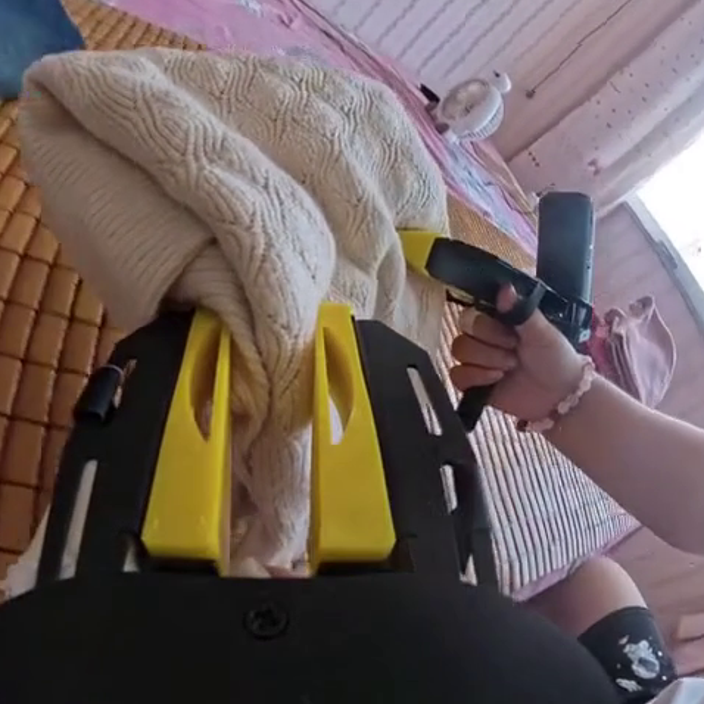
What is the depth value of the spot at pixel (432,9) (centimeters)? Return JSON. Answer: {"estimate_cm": 169.6}
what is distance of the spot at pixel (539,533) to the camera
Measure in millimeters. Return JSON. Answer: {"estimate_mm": 615}
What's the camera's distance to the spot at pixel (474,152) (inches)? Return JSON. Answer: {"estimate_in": 69.4}
